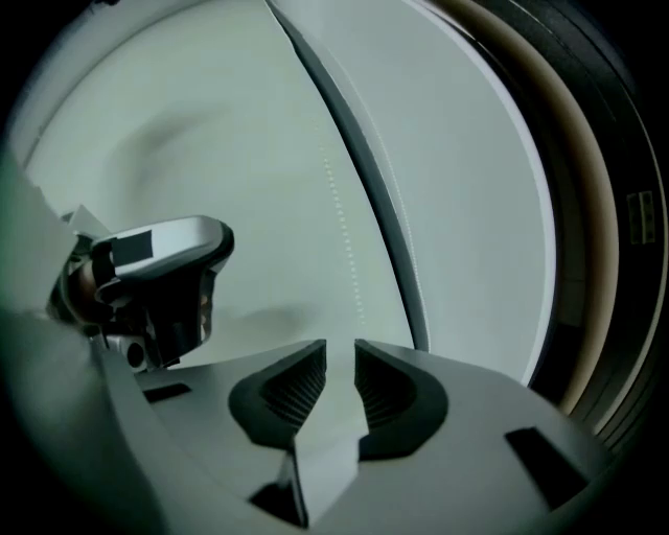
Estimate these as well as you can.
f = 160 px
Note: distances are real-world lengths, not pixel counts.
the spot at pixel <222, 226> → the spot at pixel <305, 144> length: 11.9 inches
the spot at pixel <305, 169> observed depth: 11.5 inches
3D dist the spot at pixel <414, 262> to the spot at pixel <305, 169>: 11.9 inches
